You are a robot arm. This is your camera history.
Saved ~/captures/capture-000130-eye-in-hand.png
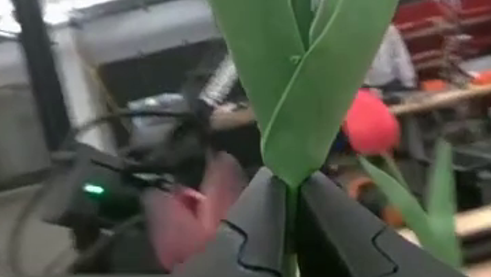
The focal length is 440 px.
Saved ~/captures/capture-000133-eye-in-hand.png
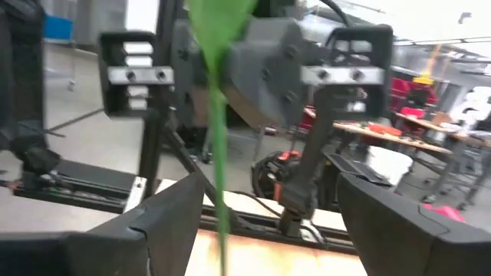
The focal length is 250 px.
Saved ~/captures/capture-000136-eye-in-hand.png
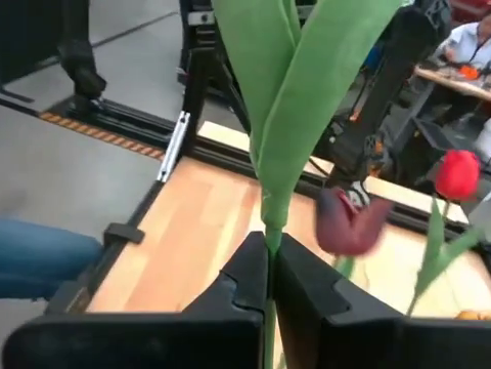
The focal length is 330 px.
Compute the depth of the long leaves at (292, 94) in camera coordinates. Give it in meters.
About 0.073 meters

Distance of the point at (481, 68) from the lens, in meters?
About 3.017 meters

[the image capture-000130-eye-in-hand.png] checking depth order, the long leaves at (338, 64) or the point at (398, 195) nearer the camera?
The long leaves at (338, 64)

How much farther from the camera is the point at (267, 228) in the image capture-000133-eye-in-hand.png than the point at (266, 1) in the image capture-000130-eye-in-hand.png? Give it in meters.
0.532 meters

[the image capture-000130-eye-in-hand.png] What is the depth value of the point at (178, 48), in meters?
About 4.866 meters

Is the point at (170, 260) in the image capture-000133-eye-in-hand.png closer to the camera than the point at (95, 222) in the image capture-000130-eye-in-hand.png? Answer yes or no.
Yes

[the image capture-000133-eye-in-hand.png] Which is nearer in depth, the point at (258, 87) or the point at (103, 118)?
The point at (258, 87)

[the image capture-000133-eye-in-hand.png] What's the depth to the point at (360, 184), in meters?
About 0.090 meters

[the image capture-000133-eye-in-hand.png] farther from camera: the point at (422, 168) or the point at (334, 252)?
The point at (422, 168)

